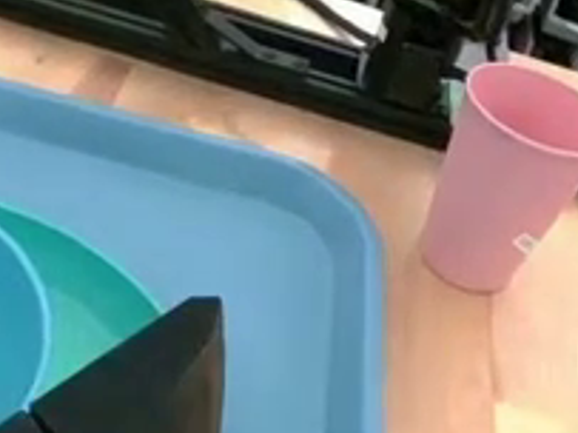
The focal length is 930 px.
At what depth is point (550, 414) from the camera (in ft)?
1.474

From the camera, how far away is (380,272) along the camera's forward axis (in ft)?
1.512

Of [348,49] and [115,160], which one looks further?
[348,49]

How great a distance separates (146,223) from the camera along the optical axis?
47.7 centimetres

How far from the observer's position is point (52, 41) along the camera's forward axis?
58.8 centimetres

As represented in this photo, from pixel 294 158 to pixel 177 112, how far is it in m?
0.089

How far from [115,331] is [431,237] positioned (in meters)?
0.193

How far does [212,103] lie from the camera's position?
0.579 metres

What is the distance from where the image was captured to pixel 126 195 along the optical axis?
491 millimetres

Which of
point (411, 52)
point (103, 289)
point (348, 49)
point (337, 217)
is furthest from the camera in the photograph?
point (348, 49)

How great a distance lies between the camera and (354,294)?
1.489 feet

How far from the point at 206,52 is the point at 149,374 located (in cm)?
52.1

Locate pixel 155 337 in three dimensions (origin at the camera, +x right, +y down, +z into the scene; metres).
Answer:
(-0.013, 0.012, 0.092)

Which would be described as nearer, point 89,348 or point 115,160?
point 89,348

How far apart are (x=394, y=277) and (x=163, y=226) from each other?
126 mm

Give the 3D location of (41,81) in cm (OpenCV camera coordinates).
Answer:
(-14.7, -8.1, 55.0)

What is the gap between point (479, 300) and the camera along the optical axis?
502 mm
